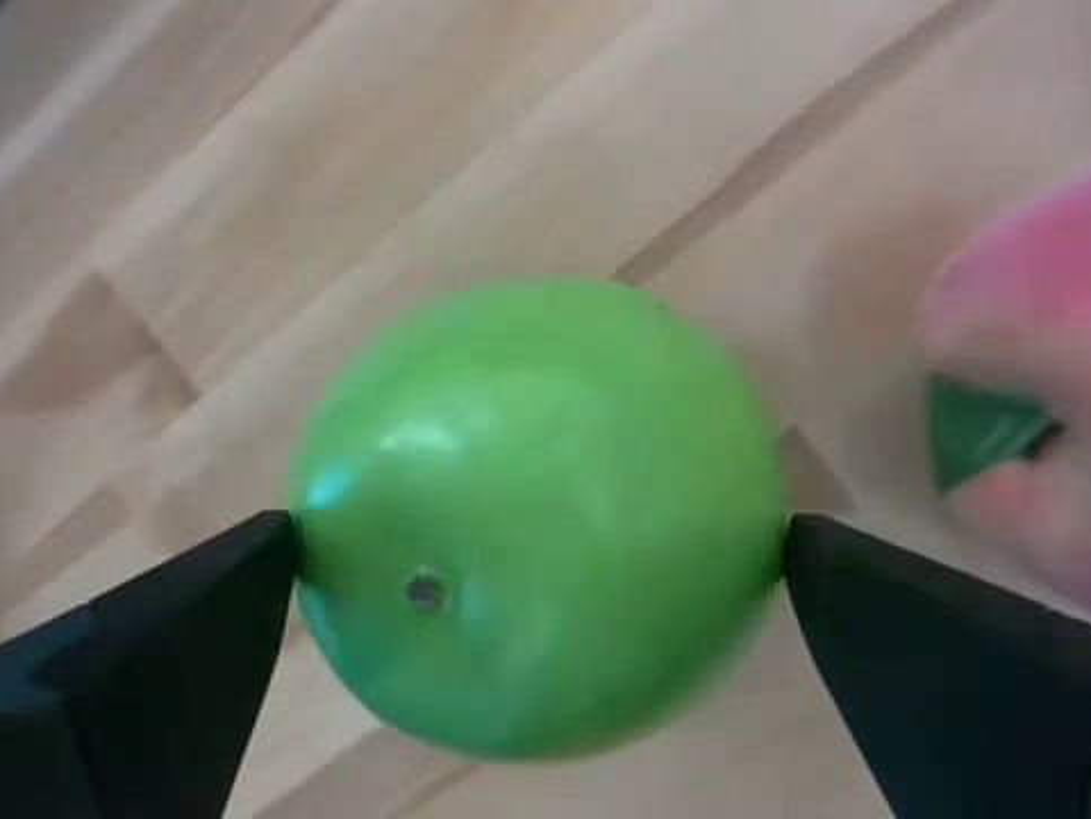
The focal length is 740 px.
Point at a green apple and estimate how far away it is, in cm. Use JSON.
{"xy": [537, 513], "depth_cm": 9.3}
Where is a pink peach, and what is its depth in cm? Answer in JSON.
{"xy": [1085, 433], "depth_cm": 11.1}
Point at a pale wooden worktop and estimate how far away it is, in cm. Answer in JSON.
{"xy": [201, 208], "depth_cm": 16.0}
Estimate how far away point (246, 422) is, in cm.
16.7
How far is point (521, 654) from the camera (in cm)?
9.4
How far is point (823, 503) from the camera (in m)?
0.154
